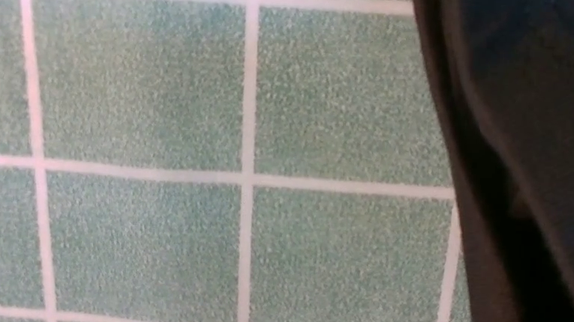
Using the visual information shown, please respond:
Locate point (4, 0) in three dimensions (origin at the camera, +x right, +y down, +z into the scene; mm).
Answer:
(-58, -33, 147)

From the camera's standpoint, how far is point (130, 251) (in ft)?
0.52

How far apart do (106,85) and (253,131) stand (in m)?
0.03

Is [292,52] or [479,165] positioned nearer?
[479,165]

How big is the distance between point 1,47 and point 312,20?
0.07 meters

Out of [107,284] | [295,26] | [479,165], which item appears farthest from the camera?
[107,284]

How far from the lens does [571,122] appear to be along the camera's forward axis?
11.1 centimetres

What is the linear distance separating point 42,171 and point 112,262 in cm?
2.6

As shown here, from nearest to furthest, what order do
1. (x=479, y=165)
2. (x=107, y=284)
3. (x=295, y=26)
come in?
(x=479, y=165) → (x=295, y=26) → (x=107, y=284)

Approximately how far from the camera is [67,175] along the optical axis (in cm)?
15.6

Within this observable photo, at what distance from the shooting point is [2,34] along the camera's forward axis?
0.488 feet

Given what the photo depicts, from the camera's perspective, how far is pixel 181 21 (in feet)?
0.47

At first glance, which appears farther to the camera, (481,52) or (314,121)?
(314,121)

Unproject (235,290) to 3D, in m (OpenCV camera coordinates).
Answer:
(-0.012, 0.031, 0.160)

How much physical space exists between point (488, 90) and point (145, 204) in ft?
0.27

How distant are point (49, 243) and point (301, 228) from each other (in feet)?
0.20

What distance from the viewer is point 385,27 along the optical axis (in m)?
0.14

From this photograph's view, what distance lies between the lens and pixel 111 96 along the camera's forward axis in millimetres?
150

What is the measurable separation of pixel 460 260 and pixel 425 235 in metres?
0.01

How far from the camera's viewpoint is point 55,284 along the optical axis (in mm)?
164

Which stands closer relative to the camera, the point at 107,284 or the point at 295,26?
the point at 295,26

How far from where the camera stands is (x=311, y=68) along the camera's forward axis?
0.14 m

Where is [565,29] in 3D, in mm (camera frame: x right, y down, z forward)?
(49, -23, 120)
